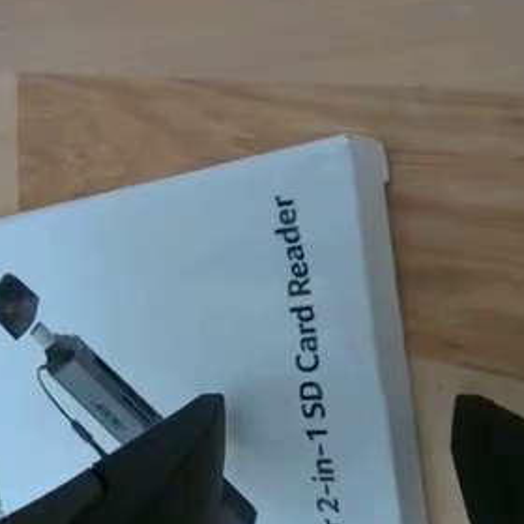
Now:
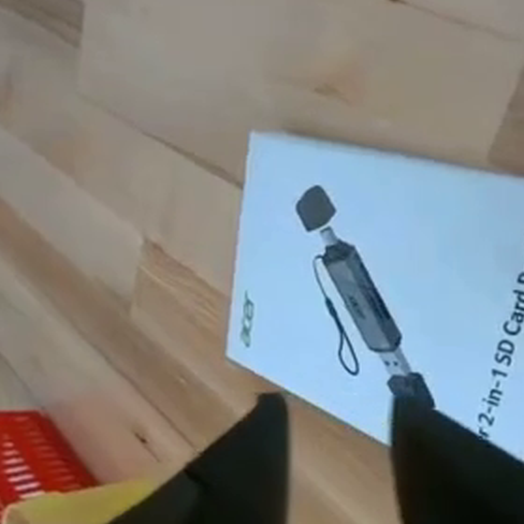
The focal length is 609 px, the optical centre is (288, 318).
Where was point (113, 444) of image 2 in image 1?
out of view
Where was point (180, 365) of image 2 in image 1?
out of view
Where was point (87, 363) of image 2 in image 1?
out of view
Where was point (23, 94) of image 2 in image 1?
out of view
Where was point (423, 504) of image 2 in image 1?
on the gripper
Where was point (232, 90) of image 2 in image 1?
out of view
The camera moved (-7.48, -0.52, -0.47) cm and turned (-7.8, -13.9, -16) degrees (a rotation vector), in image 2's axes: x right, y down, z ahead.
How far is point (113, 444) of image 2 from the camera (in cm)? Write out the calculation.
Match in image 1: out of view, so can't triangulate
Depth by eye ≈ 33.5 cm
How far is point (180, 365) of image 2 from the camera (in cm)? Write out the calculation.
Match in image 1: out of view, so can't triangulate
Depth by eye ≈ 28.0 cm
